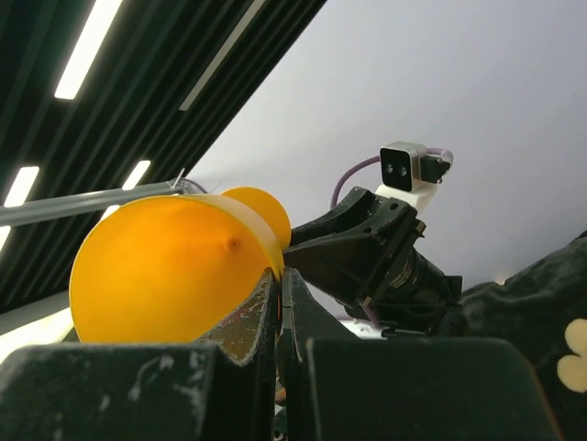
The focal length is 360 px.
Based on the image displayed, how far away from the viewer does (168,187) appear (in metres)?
0.966

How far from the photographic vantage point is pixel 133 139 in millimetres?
2537

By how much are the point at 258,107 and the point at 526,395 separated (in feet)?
2.988

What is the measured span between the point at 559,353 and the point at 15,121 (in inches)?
90.83

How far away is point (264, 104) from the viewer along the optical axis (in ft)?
2.867

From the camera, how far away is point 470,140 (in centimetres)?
68.2

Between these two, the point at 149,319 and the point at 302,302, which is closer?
the point at 302,302

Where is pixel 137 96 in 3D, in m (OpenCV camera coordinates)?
(-0.970, -0.785, 2.216)

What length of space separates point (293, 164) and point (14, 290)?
11.513 feet

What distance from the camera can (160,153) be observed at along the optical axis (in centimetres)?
292.2

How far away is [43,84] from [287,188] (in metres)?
1.586

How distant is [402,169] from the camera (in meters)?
0.328

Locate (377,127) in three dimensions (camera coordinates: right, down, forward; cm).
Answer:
(17.8, -20.3, 75.8)

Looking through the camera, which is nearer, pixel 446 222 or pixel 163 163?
pixel 446 222

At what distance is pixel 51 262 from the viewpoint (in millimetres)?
3236

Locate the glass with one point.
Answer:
(166, 267)

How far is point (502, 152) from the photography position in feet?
2.169

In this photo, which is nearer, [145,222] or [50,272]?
[145,222]
